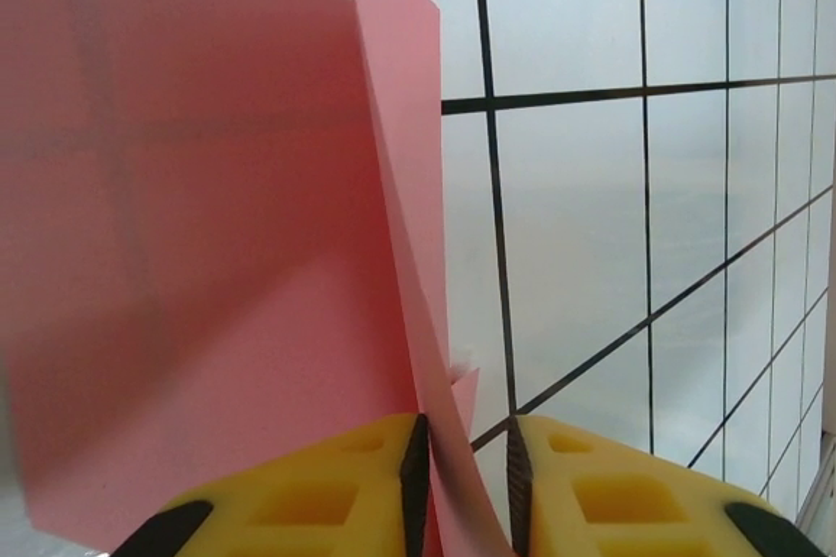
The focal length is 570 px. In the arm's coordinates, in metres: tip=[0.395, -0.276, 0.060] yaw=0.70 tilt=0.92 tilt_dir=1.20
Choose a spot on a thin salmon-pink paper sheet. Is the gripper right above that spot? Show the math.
Thin salmon-pink paper sheet: pixel (223, 297)
Spot straight below the gripper: (302, 376)
Offset right in the image ≈ -0.017 m
Offset up in the image ≈ 0.020 m
Image right, in the arm's axes = (cos(yaw), sin(yaw)) = (cos(0.70), sin(0.70)) = (0.765, 0.644)
Image up, in the arm's axes = (-sin(yaw), cos(yaw)) = (-0.644, 0.765)
Move = offset right · image right + offset up · image up = -0.017 · (0.765, 0.644) + 0.020 · (-0.644, 0.765) = (-0.026, 0.004) m
Target = tip + move = (0.395, -0.276) + (-0.026, 0.004) = (0.369, -0.272) m
Length of the move = √((-0.026)² + 0.004²) = 0.026 m
Lined up (within 0.02 m)? 0.026 ≥ 0.02, so no
